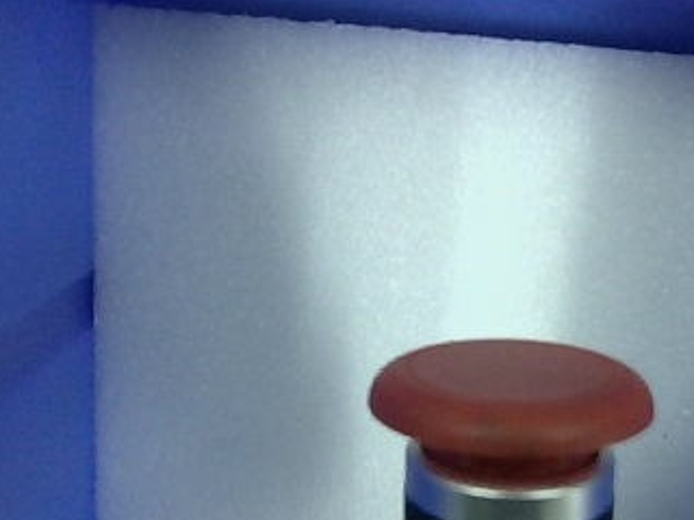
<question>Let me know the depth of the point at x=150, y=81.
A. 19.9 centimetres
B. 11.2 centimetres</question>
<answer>A.</answer>
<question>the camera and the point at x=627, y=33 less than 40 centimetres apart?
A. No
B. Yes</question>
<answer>B.</answer>
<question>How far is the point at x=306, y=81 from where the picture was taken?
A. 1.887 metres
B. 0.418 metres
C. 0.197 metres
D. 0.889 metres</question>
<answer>C.</answer>
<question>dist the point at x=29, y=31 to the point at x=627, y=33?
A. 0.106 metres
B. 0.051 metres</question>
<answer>A.</answer>
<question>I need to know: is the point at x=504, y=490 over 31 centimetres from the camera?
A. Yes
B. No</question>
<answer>B.</answer>
